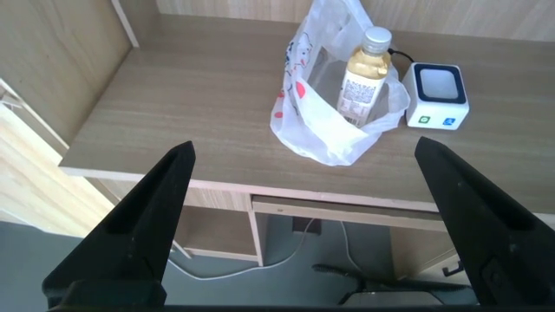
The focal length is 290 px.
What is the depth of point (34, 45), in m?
0.43
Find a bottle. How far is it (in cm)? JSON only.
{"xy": [368, 63], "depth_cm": 41.6}
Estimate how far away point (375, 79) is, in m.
0.42
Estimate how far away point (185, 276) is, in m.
1.04
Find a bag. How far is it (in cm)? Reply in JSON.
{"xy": [309, 126], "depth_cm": 45.8}
